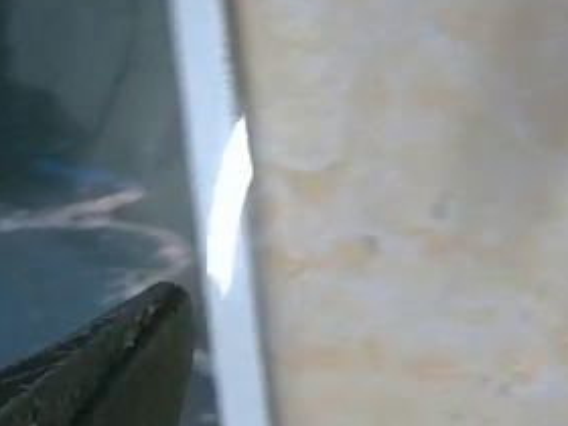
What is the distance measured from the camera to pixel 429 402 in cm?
26.6

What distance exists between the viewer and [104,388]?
113mm

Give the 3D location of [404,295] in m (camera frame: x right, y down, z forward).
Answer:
(0.037, 0.025, 0.263)

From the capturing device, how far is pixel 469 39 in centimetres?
23.8

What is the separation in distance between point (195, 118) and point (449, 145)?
82mm

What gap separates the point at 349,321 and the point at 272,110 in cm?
6.9

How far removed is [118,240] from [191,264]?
0.090 ft

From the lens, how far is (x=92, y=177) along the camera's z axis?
0.991 feet

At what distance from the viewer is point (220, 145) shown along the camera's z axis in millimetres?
279

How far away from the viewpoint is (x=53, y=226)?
0.314 metres

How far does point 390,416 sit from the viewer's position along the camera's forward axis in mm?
274

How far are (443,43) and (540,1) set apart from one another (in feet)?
0.098

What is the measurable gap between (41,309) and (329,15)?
14.8 cm

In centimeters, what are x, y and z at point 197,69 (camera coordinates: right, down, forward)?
(-2.5, -4.4, 27.6)

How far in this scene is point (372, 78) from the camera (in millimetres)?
253

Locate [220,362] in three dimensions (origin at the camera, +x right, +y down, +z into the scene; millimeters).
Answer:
(-19, 48, 295)

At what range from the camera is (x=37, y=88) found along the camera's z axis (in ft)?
0.999
